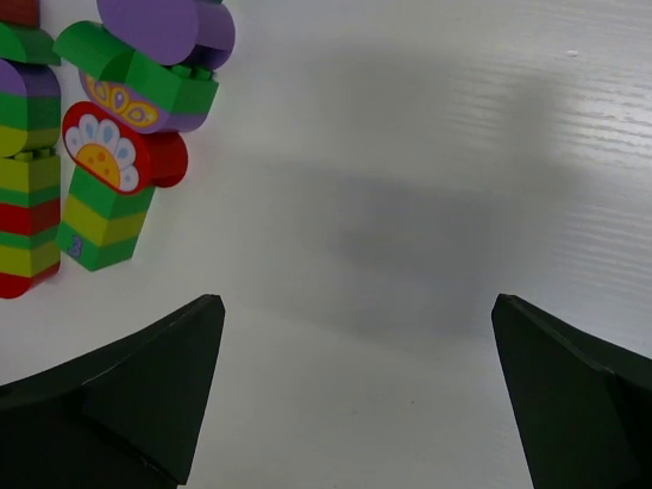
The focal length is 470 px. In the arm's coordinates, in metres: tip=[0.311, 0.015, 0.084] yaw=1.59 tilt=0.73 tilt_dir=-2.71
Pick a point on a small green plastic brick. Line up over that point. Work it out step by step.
Small green plastic brick: at (17, 43)
Going straight down, the gripper lands at: (423, 243)
Gap right in the picture ~ -0.225 m
Gap up in the picture ~ 0.106 m
Picture right, in the arm's axes = (cos(yaw), sin(yaw)) = (cos(1.59), sin(1.59)) = (-0.019, 1.000)
Picture up, in the arm's axes = (-sin(yaw), cos(yaw)) = (-1.000, -0.019)
Move = gap right * picture right + gap up * picture up = -0.225 * (-0.019, 1.000) + 0.106 * (-1.000, -0.019) = (-0.102, -0.227) m
Goal = tip + move = (0.311, 0.015) + (-0.102, -0.227) = (0.209, -0.212) m
Distance to move = sqrt((-0.102)**2 + (-0.227)**2) = 0.249 m
Lined up to begin with (within 0.02 m)? 0.249 >= 0.02, so no
